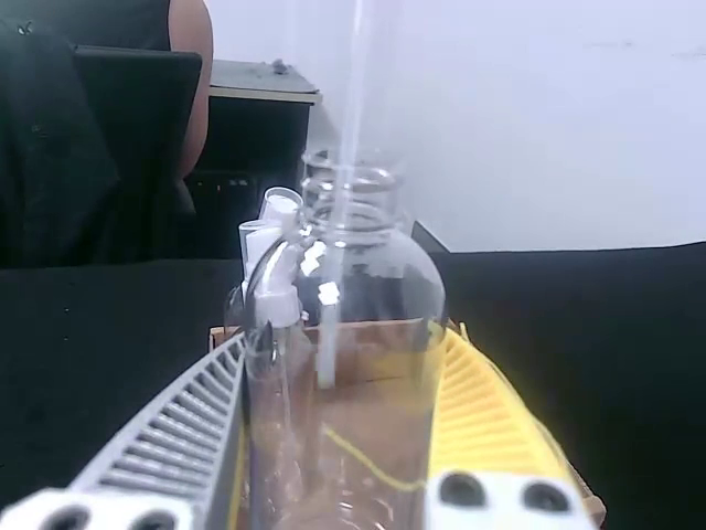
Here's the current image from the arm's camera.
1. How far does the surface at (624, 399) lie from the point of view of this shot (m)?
The camera is 0.371 m from the surface at (624, 399).
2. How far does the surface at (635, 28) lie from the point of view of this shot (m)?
The camera is 0.773 m from the surface at (635, 28).
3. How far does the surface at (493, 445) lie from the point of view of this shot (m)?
The camera is 0.091 m from the surface at (493, 445).
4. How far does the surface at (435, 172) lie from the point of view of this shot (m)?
The camera is 1.301 m from the surface at (435, 172).
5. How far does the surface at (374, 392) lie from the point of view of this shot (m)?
The camera is 0.100 m from the surface at (374, 392).
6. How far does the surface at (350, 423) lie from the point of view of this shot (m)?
The camera is 0.101 m from the surface at (350, 423).
